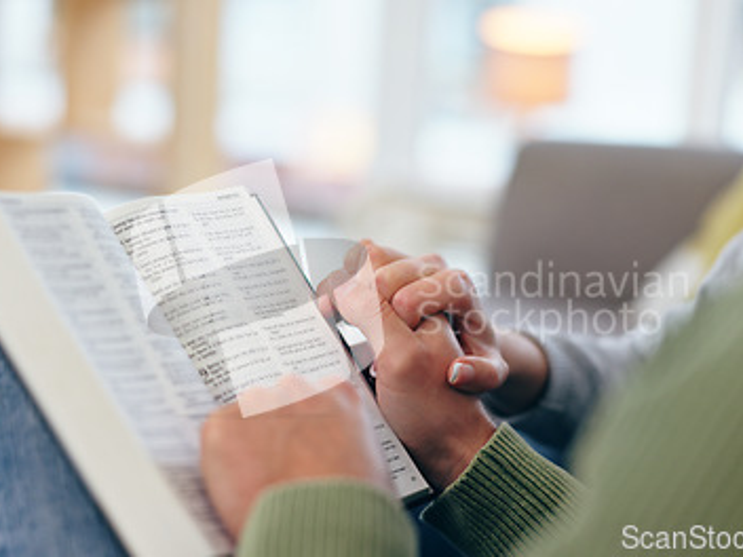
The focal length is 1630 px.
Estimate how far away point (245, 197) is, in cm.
86.5
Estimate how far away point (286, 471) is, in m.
0.701
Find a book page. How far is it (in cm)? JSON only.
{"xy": [117, 336], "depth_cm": 73.8}
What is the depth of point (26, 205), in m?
0.745
